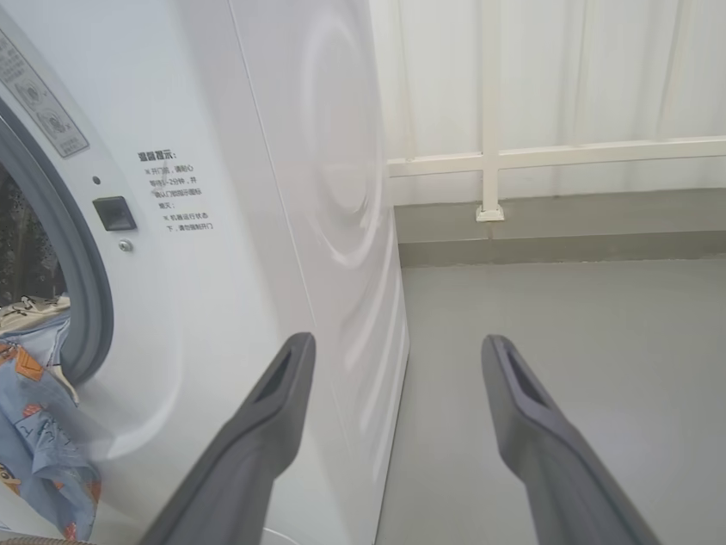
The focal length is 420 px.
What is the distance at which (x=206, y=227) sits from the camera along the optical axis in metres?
0.248

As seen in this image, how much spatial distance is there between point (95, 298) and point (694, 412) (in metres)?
0.745

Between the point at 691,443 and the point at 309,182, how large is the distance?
23.54 inches

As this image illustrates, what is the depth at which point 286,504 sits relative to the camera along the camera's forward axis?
379 millimetres

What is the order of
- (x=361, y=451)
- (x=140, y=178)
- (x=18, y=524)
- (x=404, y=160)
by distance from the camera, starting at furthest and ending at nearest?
1. (x=404, y=160)
2. (x=18, y=524)
3. (x=361, y=451)
4. (x=140, y=178)

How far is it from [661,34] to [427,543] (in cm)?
110.6

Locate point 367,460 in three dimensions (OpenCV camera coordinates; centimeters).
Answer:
(0.6, 22.0, 47.9)

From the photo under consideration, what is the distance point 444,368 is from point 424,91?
2.288ft

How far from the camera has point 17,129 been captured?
0.272 metres

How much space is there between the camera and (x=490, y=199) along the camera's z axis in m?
1.143

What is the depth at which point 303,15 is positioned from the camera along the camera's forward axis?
33.5 centimetres

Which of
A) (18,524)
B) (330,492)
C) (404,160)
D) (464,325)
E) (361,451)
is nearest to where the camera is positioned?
(330,492)

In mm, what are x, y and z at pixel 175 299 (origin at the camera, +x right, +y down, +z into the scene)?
(-122, 18, 283)

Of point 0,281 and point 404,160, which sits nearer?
point 0,281

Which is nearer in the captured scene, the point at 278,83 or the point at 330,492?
the point at 278,83

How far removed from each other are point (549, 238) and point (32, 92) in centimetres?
98.9

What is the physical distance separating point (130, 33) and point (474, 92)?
3.221 ft

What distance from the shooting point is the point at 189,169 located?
23.3 centimetres

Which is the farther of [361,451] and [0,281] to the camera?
[0,281]

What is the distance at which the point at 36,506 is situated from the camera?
399mm

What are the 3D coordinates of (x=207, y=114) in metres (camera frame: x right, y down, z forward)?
(-0.075, -0.077, 0.219)

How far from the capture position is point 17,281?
621 mm

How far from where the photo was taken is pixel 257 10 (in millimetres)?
265
